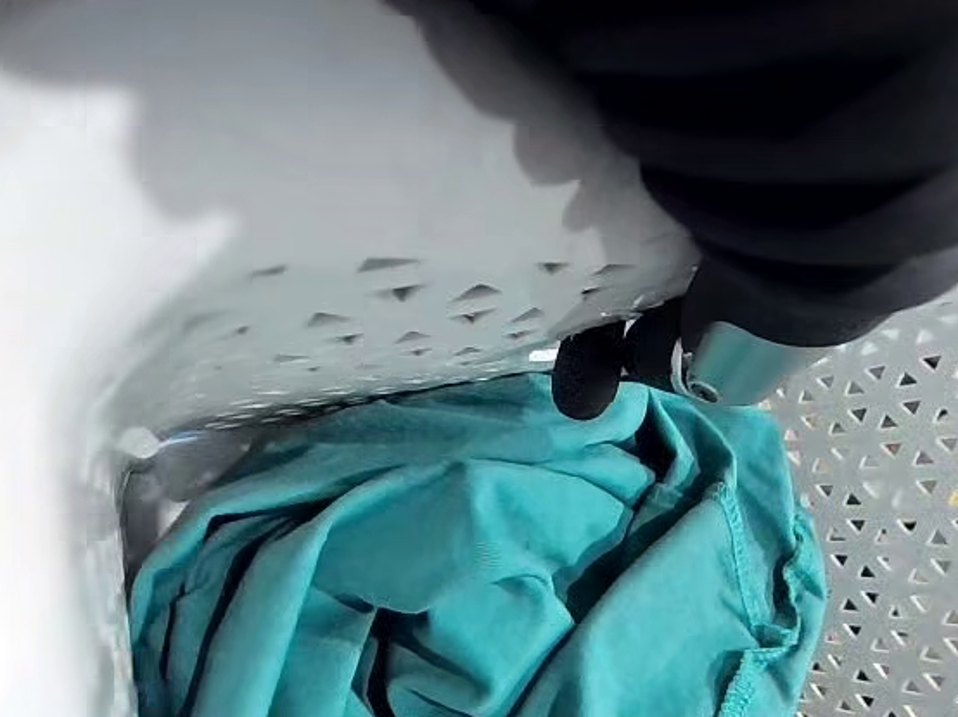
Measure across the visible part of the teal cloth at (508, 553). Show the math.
True size ≈ 21.4 cm
Endpoints: (151, 553), (820, 553)
Size in pixels = 820 − 151 = 669 px
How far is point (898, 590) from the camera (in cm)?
19.5
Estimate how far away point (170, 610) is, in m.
0.129
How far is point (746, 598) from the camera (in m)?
0.175
